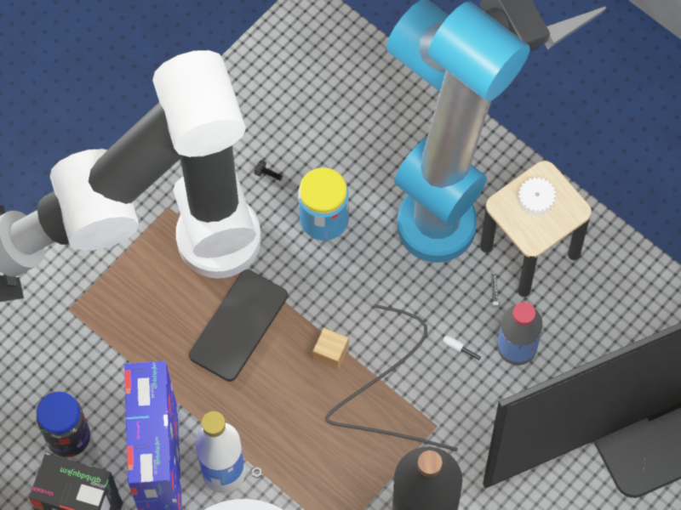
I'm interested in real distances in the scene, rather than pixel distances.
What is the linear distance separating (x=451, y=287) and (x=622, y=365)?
0.501 m

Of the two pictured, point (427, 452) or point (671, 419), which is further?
point (671, 419)

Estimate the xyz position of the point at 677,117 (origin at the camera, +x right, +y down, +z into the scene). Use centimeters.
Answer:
(66.2, -27.0, 418.9)

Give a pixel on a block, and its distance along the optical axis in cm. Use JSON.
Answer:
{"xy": [330, 348], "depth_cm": 299.6}

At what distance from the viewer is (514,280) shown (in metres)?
3.074

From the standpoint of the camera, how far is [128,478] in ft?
9.055

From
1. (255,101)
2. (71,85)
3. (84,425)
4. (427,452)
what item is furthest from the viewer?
(71,85)

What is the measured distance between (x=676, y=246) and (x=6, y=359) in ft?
5.069

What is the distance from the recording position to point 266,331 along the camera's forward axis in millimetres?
3042

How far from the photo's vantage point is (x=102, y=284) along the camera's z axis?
3.077m

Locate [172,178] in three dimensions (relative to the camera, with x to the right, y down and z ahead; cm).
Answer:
(-24.8, -11.4, 314.0)

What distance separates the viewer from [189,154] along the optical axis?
269.0 centimetres

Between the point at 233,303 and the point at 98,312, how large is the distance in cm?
19.5

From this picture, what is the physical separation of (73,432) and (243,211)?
38.6 cm

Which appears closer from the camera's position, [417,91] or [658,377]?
[658,377]

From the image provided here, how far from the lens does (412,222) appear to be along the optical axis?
307.2cm

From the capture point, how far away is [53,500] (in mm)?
2795

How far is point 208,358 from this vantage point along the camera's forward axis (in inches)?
119.08
